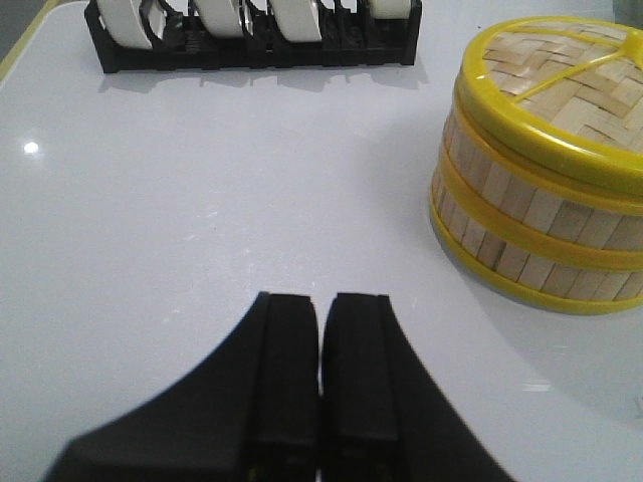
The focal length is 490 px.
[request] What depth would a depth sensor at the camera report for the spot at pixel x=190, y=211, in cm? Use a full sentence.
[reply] The distance between the lens and the spot at pixel x=190, y=211 is 46.7 cm.
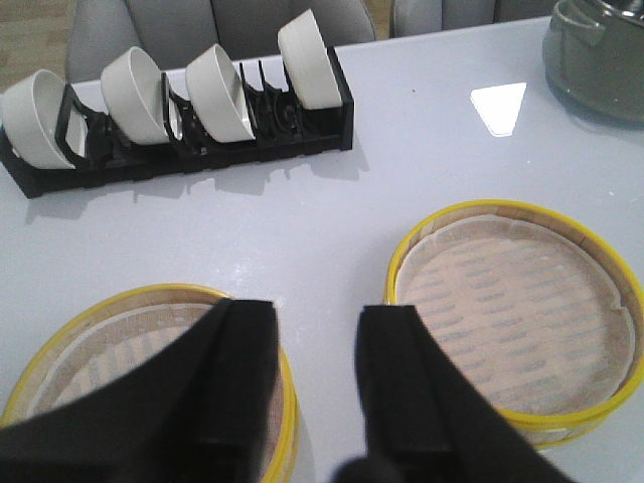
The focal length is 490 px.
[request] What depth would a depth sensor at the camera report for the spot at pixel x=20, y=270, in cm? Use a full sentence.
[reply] The distance between the lens and the spot at pixel x=20, y=270 is 53.2 cm.
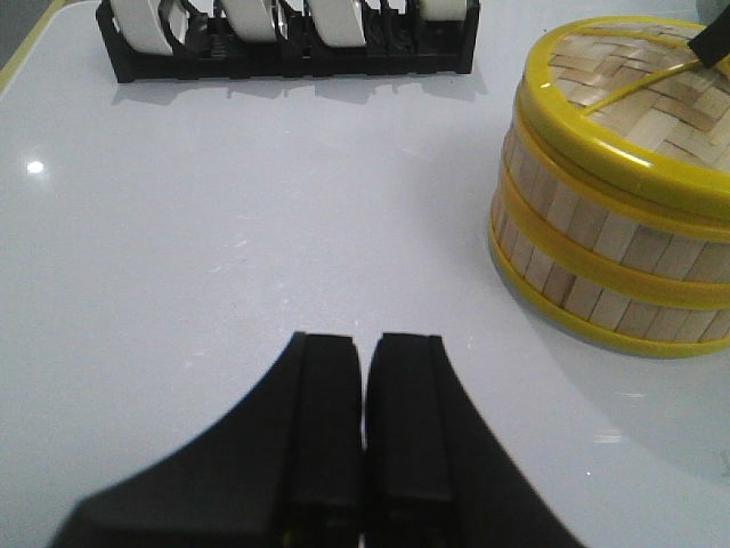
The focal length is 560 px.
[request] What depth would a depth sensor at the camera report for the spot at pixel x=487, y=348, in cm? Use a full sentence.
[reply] The distance between the lens and the spot at pixel x=487, y=348 is 39.4 cm.
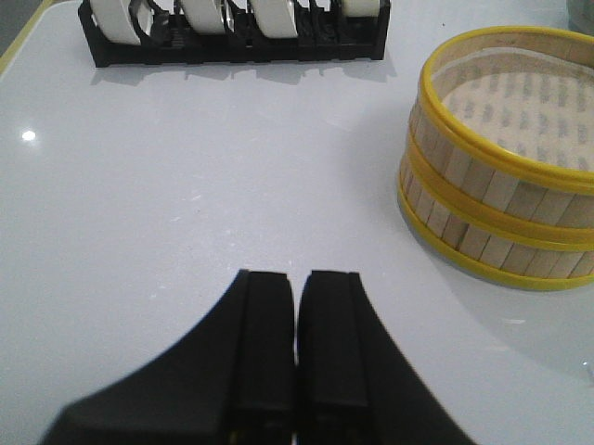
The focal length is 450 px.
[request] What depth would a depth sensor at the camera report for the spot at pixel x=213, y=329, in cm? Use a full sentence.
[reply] The distance between the lens and the spot at pixel x=213, y=329 is 8.5 cm.
